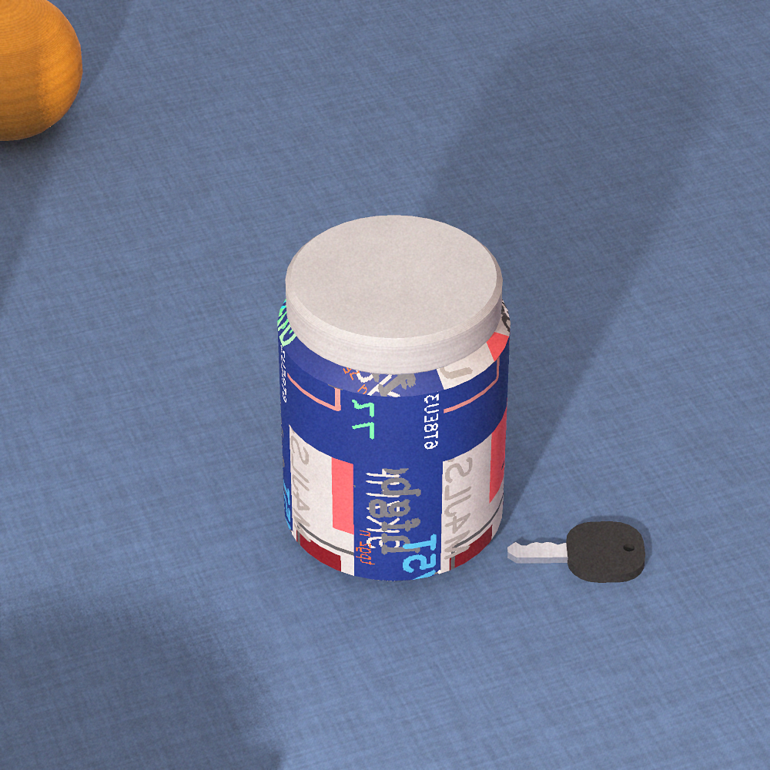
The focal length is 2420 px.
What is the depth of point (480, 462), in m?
0.81
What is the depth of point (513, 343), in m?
0.94
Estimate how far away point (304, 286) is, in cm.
79.1
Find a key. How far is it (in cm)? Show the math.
Position in the image: (590, 552)
Endpoints: (507, 552), (644, 552)
Size in the image = 644 − 507 = 137 px
Real size ≈ 4.8 cm
Distance from the camera = focal length × real size ÷ size in the image = 2420 × 4.8 ÷ 137 = 84.8 cm
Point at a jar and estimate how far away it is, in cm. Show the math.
Position in the image: (393, 396)
Endpoints: (393, 215), (393, 580)
Size in the image = 580 − 215 = 365 px
Real size ≈ 12.5 cm
Distance from the camera = focal length × real size ÷ size in the image = 2420 × 12.5 ÷ 365 = 82.9 cm
